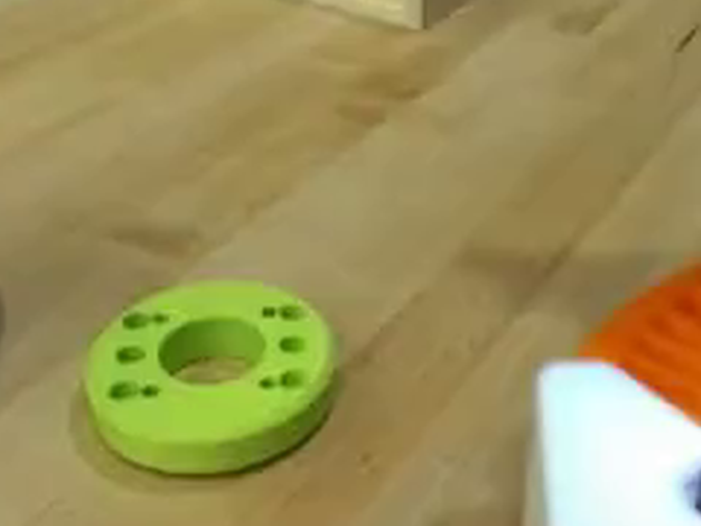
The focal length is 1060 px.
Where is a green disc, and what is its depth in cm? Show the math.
Position in the image: (208, 384)
Edge pixels: (86, 376), (331, 376)
Apparent size = 331 − 86 = 245 px
Real size ≈ 8.5 cm
Distance from the camera = focal length × real size / apparent size = 1060 × 8.5 / 245 = 36.8 cm
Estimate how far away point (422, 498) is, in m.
0.361
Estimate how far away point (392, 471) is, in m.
0.369
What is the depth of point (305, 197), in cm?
51.0
